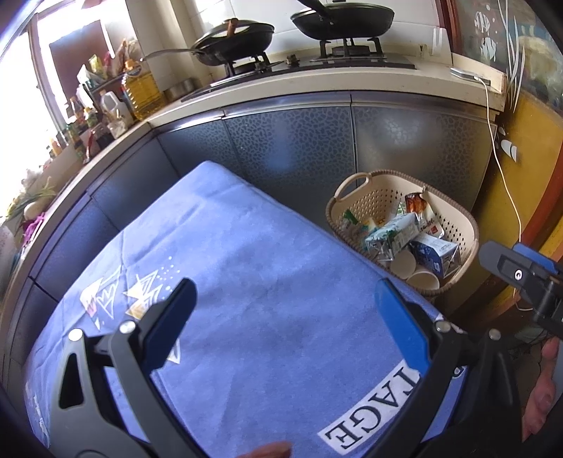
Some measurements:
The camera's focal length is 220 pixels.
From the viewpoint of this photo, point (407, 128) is 15.9 inches away.
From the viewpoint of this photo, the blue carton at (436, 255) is 11.0 inches away.
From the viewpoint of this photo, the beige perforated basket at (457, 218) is 13.2 inches away.
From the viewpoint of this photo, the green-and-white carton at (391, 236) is 12.4 inches away.
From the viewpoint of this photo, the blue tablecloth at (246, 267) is 9.0 inches away.
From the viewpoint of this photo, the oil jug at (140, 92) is 28.9 inches away.
